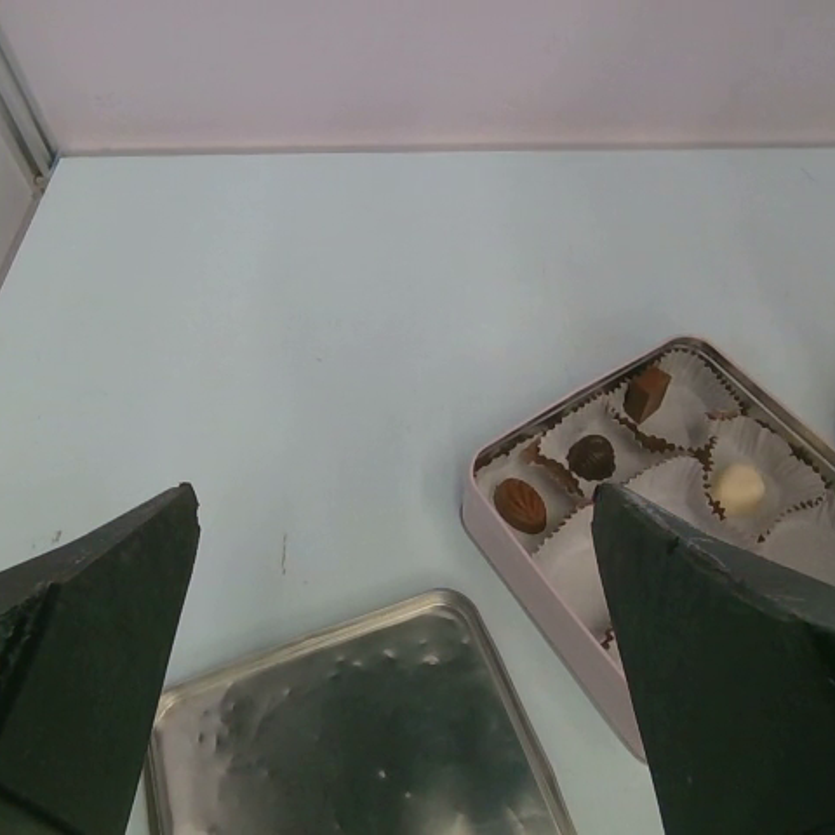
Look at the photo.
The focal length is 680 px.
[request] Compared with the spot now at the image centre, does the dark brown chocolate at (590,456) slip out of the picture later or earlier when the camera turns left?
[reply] earlier
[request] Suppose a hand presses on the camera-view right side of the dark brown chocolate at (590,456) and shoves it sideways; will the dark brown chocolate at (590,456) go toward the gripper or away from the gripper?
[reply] toward the gripper
